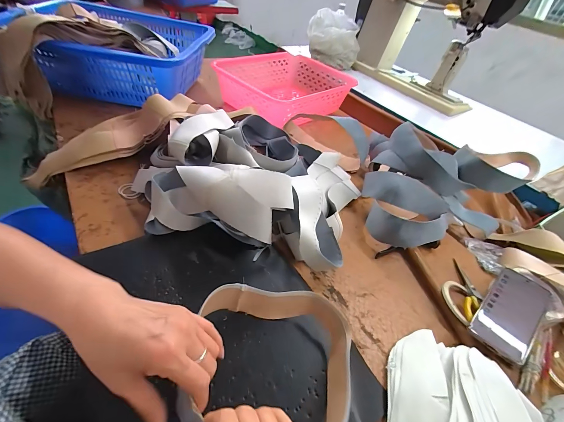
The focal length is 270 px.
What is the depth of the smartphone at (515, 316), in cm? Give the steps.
Edges: (533, 280), (494, 350)
True size parallel to the image plane ≈ 13.1 cm
Size in pixels = √((533 - 494)² + (350 - 280)²) = 80 px
Depth = focal length × true size / size in pixels = 270 × 13.1 / 80 = 44.2 cm
